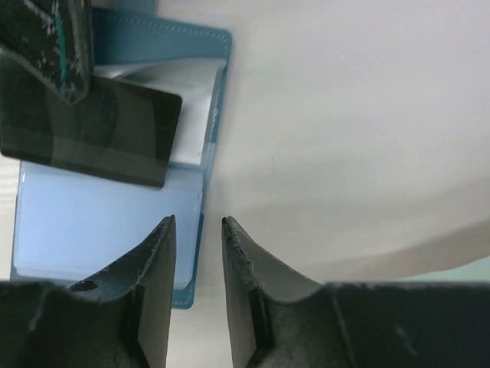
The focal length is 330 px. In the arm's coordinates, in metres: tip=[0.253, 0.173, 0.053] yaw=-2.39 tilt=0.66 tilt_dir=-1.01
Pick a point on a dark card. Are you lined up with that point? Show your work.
Dark card: pixel (104, 136)
Where the gripper would land if lowered straight down: (188, 197)
Gap right in the picture ≈ -0.043 m
Gap up in the picture ≈ 0.036 m
Picture right, in the arm's axes = (cos(yaw), sin(yaw)) = (cos(-2.39), sin(-2.39)) = (-0.731, -0.683)
Picture up, in the arm's axes = (-sin(yaw), cos(yaw)) = (0.683, -0.731)
Move = gap right · picture right + gap up · picture up = -0.043 · (-0.731, -0.683) + 0.036 · (0.683, -0.731) = (0.056, 0.003) m
Goal = tip + move = (0.253, 0.173) + (0.056, 0.003) = (0.309, 0.176) m
Distance to move = √(0.056² + 0.003²) = 0.056 m
Lined up (within 0.02 m)? 0.056 ≥ 0.02, so no
